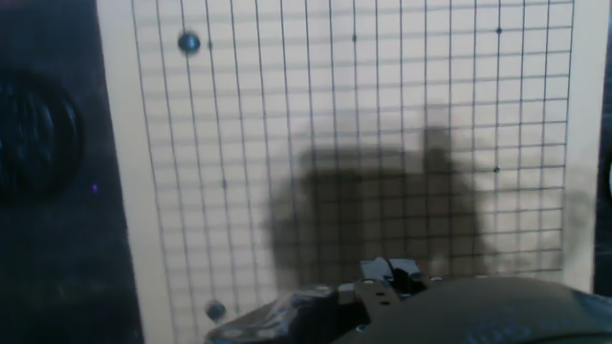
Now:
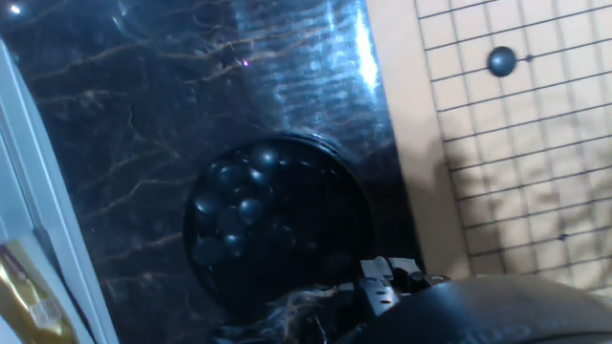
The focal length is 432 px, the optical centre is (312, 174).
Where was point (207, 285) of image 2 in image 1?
out of view
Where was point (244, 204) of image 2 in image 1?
out of view
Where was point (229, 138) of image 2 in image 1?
out of view
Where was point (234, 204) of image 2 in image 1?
out of view
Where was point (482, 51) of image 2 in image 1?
[176, 37]
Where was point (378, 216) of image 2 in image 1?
[90, 147]
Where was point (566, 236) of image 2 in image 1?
[227, 184]
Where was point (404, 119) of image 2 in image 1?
[115, 77]
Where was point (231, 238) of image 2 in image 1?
out of view
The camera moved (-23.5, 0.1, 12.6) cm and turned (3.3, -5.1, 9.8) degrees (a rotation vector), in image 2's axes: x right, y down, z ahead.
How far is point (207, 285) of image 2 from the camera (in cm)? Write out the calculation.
Same point in image 1: out of view, so can't triangulate
Estimated depth ≈ 29.1 cm
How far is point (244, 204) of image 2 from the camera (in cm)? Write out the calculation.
Same point in image 1: out of view, so can't triangulate
Estimated depth ≈ 28.8 cm
